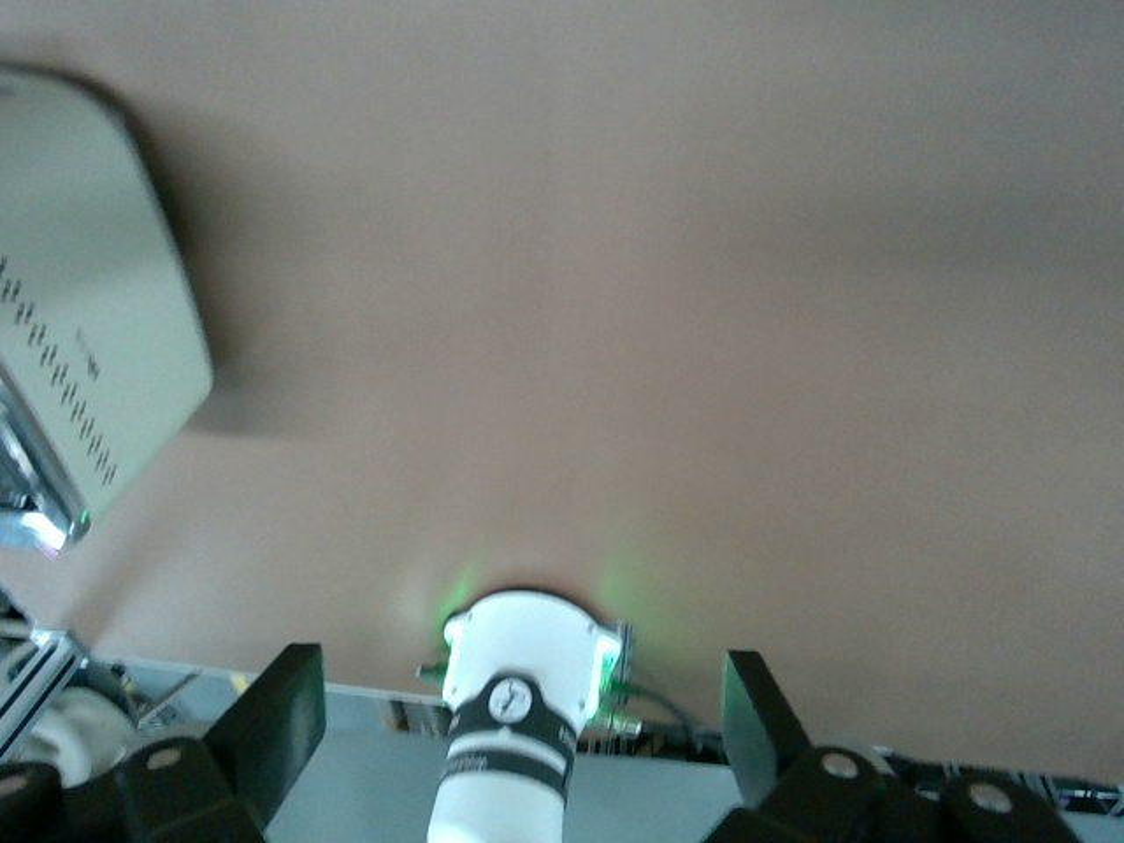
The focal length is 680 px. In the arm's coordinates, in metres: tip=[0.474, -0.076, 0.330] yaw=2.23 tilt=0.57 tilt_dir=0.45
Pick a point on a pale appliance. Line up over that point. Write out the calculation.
Pale appliance: at (78, 336)
Going straight down, the gripper lands at: (615, 208)
Gap right in the picture ≈ -0.306 m
Gap up in the picture ≈ -0.039 m
Picture right, in the arm's axes = (cos(yaw), sin(yaw)) = (cos(2.23), sin(2.23)) = (-0.612, 0.790)
Picture up, in the arm's axes = (-sin(yaw), cos(yaw)) = (-0.790, -0.612)
Move = gap right × picture right + gap up × picture up = -0.306 × (-0.612, 0.790) + (-0.039) × (-0.790, -0.612) = (0.218, -0.218) m
New position = tip + move = (0.474, -0.076) + (0.218, -0.218) = (0.692, -0.294) m
Distance to move = √(0.218² + (-0.218)²) = 0.308 m
Lined up already (within 0.02 m)? 0.308 ≥ 0.02, so no
